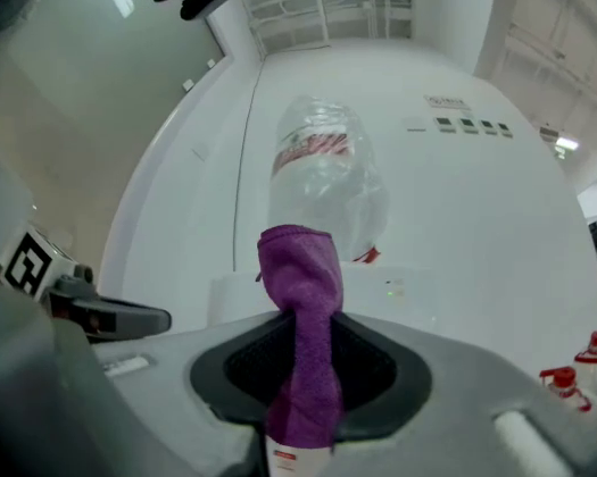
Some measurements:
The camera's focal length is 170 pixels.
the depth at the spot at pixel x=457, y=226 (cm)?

Approx. 38.9 cm.

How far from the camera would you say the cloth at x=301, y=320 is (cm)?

Approx. 9.9 cm.

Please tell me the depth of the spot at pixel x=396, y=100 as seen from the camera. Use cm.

Approx. 61.3 cm.

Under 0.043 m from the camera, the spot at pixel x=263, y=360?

No.

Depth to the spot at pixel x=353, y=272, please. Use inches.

Approx. 7.1 in.

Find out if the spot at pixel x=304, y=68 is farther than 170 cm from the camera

No.

